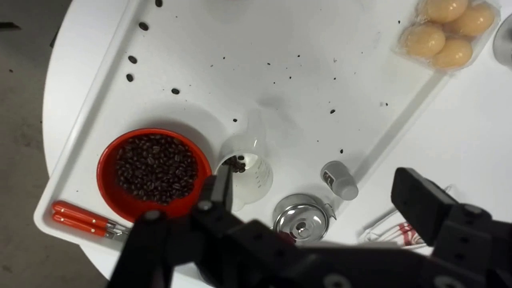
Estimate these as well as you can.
Width across the grey shaker, please. Use centimeters. Roughly is fine. Just the number. -> 4
Can you tell how far the grey shaker is from the camera in centimeters? Roughly is fine. Just the number. -> 45
If I drew a straight line from the jug at (250, 182) to the lidded metal pot at (300, 220), how long would it be in centimeters? Roughly is fine. Just the number. -> 11
What's the camera's distance to the lidded metal pot in centimeters? Roughly is fine. Just the number. -> 49
What's nearer the camera in this picture, the jug or the bowl? -> bowl
